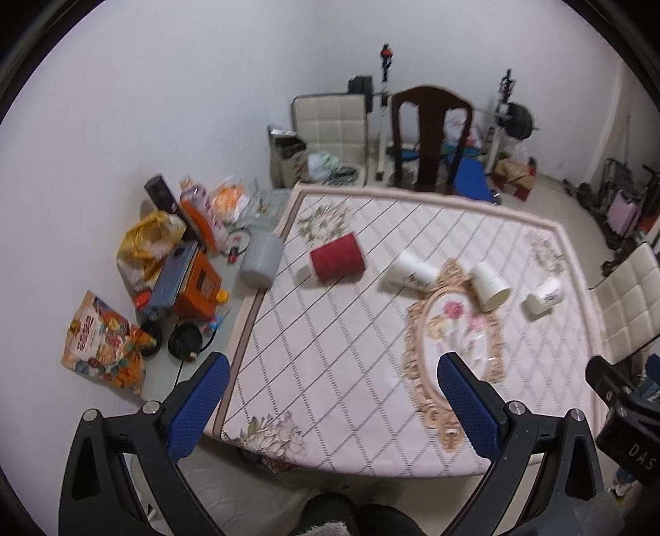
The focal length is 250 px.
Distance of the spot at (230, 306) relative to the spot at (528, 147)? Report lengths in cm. 289.3 cm.
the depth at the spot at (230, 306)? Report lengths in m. 0.540 m.
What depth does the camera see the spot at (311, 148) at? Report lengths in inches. 52.6 in.
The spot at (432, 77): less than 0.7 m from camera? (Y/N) N.
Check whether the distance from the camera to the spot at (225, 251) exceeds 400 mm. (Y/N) Y.
